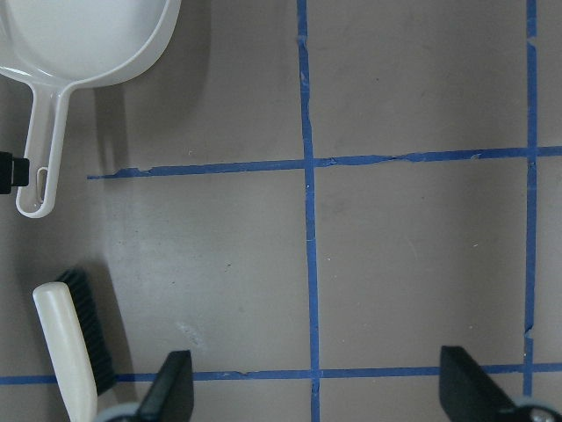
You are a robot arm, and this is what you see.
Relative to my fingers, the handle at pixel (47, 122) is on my left.
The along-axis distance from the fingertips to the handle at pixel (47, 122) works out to 0.25 m.
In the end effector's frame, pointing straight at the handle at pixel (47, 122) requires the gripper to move up.
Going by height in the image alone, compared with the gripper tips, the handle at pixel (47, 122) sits higher.
